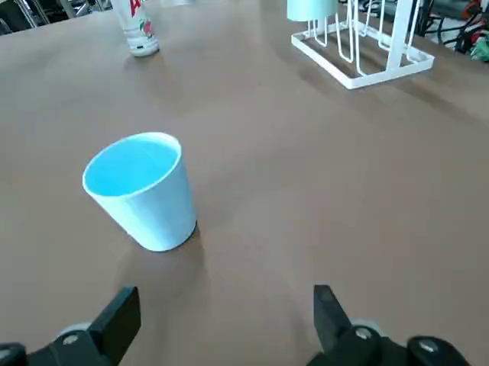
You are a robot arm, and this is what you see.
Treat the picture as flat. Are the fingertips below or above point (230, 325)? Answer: Above.
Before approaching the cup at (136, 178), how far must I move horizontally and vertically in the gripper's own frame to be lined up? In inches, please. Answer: Left: 3.6 inches / up: 1.8 inches.
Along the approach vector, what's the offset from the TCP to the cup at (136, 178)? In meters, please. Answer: 0.120 meters.
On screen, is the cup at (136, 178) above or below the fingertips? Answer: Above.
